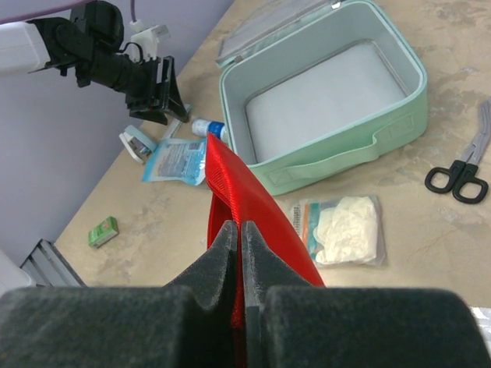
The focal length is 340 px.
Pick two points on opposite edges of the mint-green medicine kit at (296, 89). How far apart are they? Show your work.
Physical span: about 25.9 cm
Endpoints: (224, 116), (411, 47)
Span in pixels = sqrt((411 - 224)^2 + (116 - 47)^2) = 199 px
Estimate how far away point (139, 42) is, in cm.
58.9
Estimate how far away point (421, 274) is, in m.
0.362
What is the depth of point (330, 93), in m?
0.529
